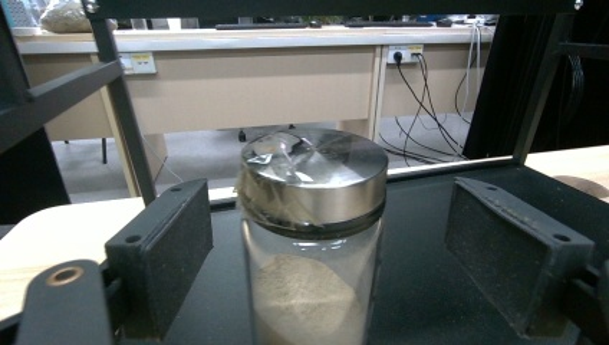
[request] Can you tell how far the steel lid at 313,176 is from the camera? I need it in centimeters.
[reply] 9.9 centimeters.
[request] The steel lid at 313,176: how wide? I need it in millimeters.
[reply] Maybe 50 millimeters.
